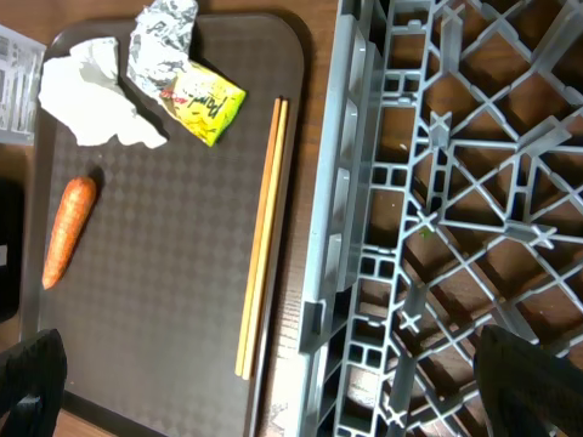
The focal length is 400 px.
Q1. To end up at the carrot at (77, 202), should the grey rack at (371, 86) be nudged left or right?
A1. left

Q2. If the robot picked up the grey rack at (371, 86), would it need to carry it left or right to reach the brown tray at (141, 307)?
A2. left

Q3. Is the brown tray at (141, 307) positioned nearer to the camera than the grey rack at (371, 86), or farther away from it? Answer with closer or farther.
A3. farther

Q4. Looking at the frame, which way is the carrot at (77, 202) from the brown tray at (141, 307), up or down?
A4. up

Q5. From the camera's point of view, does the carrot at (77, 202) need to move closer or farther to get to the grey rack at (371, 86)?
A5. closer

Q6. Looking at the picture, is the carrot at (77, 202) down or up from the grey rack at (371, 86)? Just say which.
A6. down

